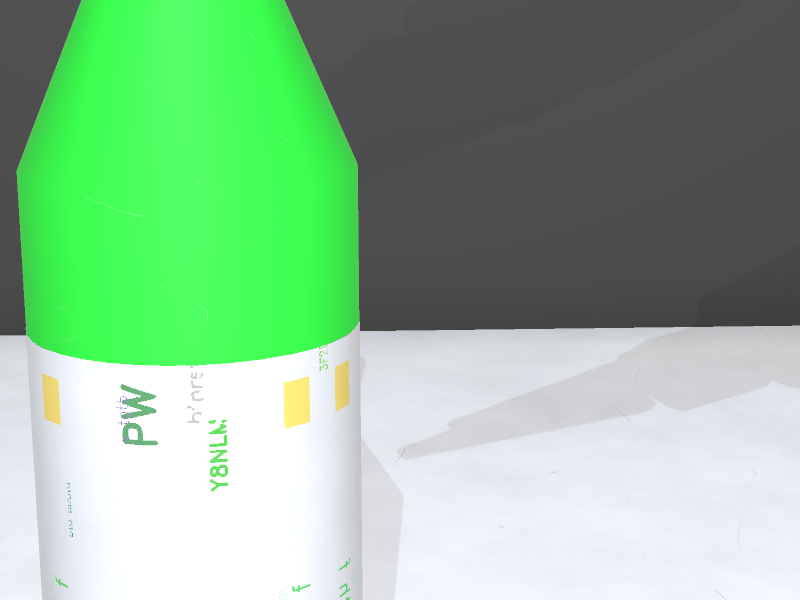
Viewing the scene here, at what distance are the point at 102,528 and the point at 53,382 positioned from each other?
0.109 feet

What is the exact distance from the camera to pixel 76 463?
34.0 cm

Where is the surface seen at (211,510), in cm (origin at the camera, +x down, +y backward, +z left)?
(4.5, -33.6, 4.0)

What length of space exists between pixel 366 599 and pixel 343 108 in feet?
1.343

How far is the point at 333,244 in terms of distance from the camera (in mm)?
341

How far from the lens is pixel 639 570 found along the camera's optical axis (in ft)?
1.965

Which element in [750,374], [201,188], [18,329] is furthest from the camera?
[18,329]

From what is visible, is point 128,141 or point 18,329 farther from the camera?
point 18,329

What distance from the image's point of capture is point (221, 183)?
0.321 m

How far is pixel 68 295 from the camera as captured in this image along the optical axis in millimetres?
332

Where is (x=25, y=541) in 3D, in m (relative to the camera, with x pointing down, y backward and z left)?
(0.096, -0.629, 0.149)

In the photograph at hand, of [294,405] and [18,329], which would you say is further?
[18,329]

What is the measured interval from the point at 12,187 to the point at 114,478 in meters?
0.618

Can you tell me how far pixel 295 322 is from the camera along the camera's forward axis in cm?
33.5

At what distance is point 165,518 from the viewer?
0.336 meters

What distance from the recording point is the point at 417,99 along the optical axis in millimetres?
919

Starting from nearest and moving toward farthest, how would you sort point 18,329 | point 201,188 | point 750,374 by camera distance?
point 201,188, point 750,374, point 18,329

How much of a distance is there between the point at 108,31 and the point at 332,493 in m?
0.112

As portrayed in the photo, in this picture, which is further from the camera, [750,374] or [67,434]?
[750,374]

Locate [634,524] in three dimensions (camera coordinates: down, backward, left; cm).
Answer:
(9.2, -64.4, -9.6)

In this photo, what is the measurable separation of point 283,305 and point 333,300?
15 mm

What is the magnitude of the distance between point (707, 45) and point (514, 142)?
0.125 m

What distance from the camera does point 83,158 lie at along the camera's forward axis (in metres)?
0.325
